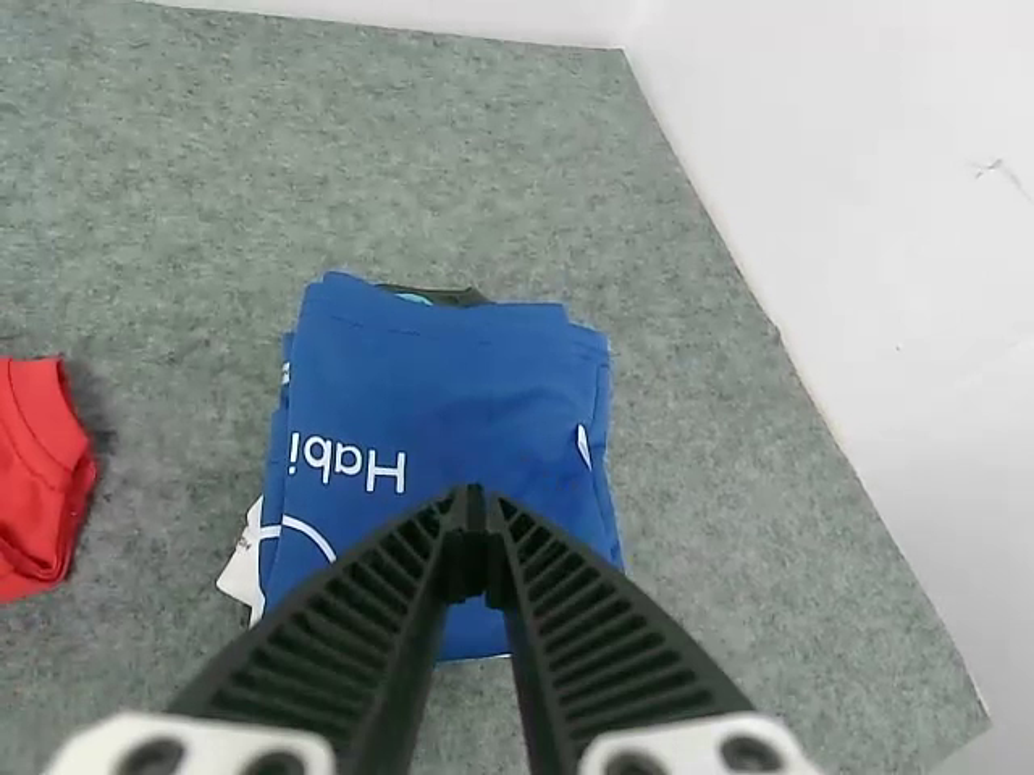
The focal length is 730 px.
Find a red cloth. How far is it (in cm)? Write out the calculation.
Position in the image: (49, 472)
Endpoints: (48, 359), (48, 588)
Size in pixels = 588 - 359 = 229 px
Real size ≈ 9.6 cm
Depth = focal length * real size / size in pixels = 730 * 9.6 / 229 = 30.6 cm
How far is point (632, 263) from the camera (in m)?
0.534
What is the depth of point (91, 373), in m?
0.348
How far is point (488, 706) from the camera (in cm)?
34.8
